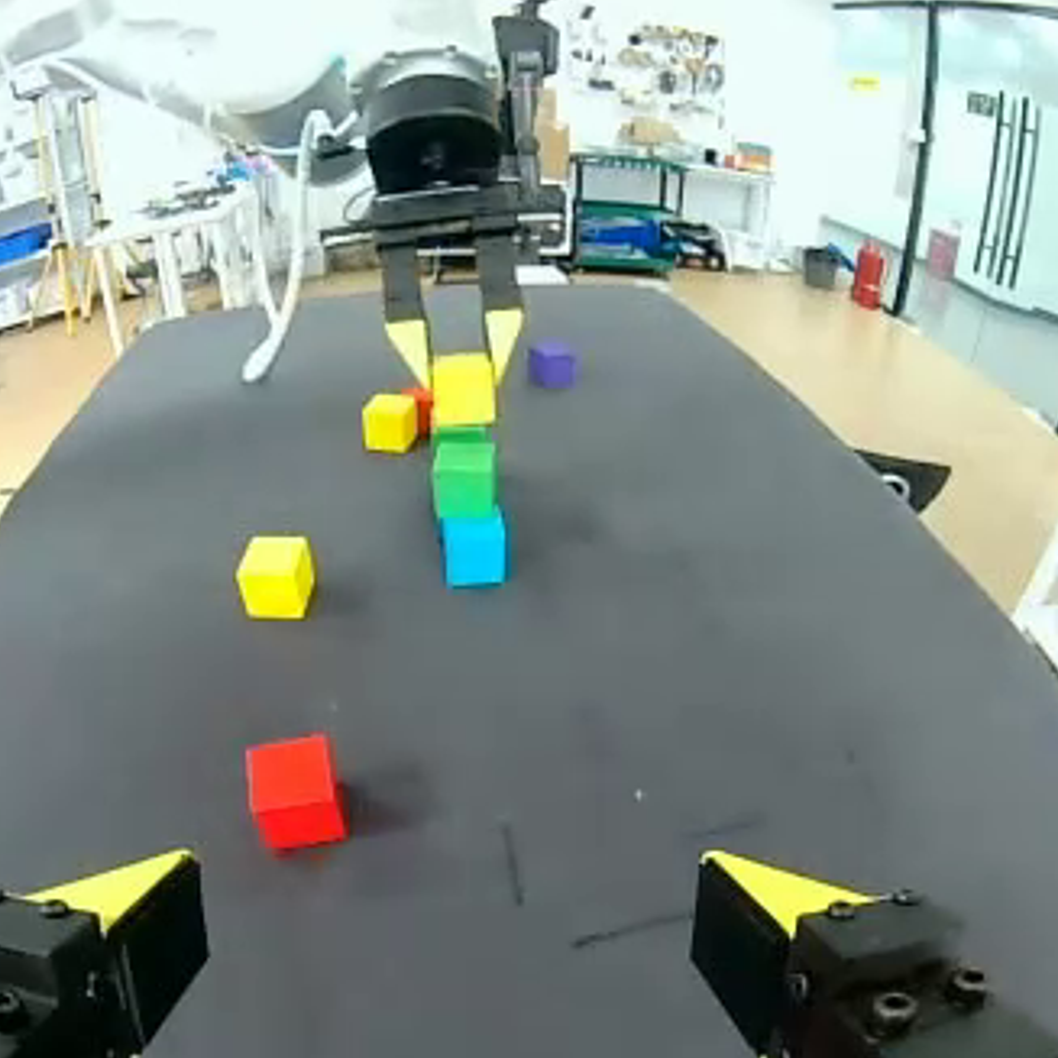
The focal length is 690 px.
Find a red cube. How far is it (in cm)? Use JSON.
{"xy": [292, 784], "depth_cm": 23.4}
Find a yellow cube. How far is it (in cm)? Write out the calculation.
Pixel: (273, 574)
Endpoints: (276, 535), (276, 619)
Size in pixels = 619 - 535 = 84 px
Actual size: about 4.3 cm
Distance = focal length * actual size / size in pixels = 690 * 4.3 / 84 = 35.3 cm
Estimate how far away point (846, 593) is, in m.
0.358
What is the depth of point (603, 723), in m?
0.294
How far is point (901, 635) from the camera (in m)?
0.330
